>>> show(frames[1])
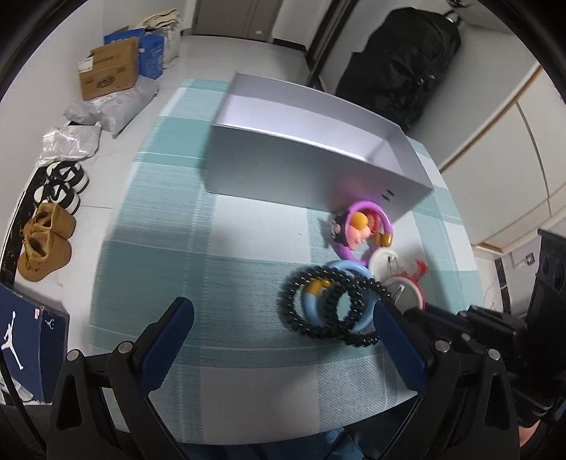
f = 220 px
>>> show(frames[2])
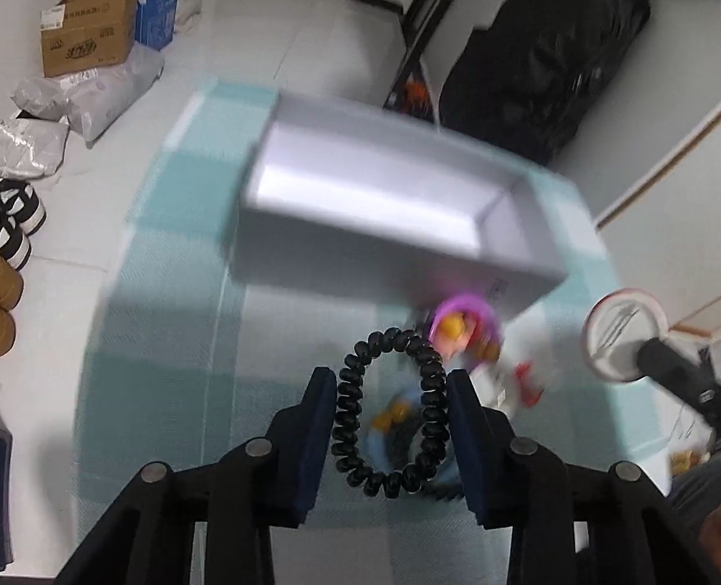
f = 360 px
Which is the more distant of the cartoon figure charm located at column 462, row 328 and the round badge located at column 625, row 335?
the cartoon figure charm
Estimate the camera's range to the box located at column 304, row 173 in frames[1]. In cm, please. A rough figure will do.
14 cm
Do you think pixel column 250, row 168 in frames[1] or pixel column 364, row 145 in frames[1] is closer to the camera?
pixel column 250, row 168 in frames[1]
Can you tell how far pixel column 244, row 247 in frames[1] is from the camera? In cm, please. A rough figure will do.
15 cm
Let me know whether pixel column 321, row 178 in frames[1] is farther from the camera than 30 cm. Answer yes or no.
no
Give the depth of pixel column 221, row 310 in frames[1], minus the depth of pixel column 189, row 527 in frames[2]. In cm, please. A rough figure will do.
6 cm
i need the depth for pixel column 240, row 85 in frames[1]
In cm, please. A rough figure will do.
16 cm
